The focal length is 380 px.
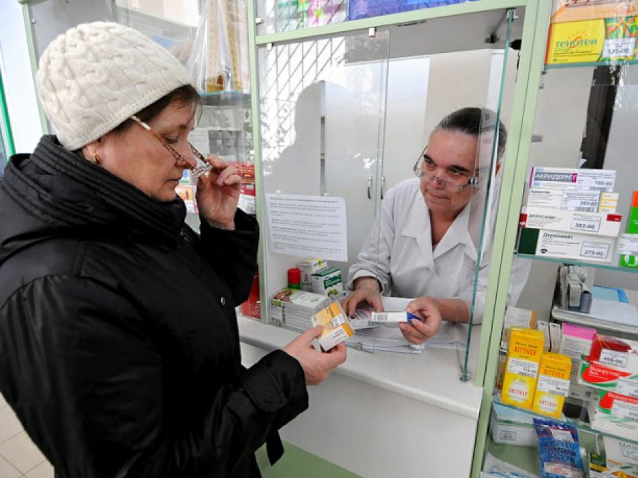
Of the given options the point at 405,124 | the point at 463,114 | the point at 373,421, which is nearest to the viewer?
the point at 373,421

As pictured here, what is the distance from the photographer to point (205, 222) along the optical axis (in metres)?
1.21

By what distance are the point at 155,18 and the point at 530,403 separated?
2039 mm

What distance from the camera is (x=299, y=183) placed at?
1465 mm

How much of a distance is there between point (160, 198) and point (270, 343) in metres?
0.68

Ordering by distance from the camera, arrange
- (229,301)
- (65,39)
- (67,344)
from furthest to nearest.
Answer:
(229,301), (65,39), (67,344)

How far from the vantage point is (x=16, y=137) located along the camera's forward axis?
3.63 metres

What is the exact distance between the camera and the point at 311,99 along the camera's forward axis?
142 cm

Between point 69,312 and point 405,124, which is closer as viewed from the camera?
point 69,312

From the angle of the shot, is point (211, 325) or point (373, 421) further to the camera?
point (373, 421)

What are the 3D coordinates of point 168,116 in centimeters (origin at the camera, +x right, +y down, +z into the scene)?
(-32, -26, 80)

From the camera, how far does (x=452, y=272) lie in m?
1.54

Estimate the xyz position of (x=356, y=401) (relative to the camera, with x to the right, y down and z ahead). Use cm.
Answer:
(12, 53, 122)

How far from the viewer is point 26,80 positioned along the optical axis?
3.29 m

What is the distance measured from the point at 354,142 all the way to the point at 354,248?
48 centimetres

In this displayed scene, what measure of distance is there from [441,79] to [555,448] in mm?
1437

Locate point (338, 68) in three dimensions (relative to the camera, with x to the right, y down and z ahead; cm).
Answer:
(7, -59, 129)

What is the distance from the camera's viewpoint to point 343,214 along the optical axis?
1.23 metres

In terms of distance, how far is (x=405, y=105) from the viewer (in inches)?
71.4

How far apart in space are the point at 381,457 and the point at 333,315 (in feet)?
1.82

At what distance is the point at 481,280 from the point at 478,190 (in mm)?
294

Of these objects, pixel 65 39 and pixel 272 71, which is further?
pixel 272 71

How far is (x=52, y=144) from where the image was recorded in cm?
73
